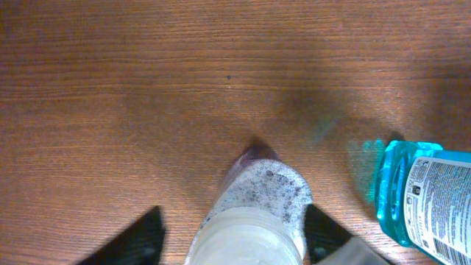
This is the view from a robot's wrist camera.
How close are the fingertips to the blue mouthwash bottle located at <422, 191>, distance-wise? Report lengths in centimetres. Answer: 12.5 centimetres.
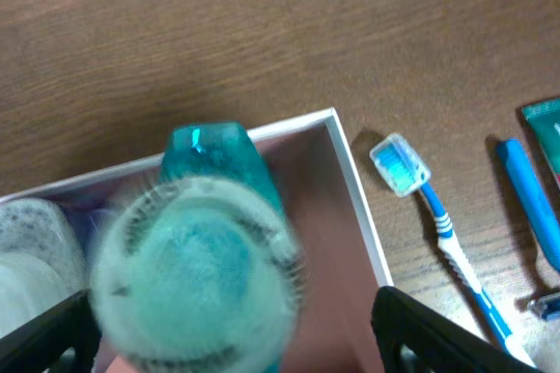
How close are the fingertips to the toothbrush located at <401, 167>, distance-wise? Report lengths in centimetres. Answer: 16.7 centimetres.
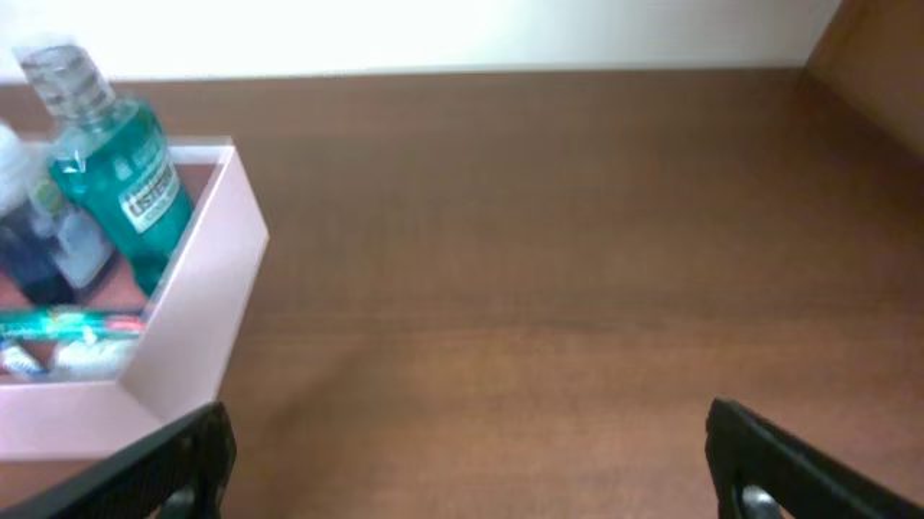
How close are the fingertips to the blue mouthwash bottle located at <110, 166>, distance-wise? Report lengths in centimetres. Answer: 28.5 centimetres.
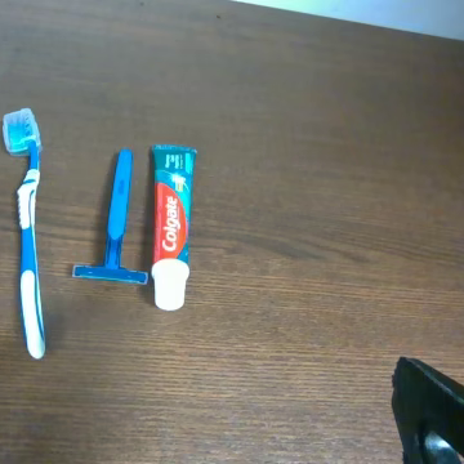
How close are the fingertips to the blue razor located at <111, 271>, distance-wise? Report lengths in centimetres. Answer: 16.1 centimetres.
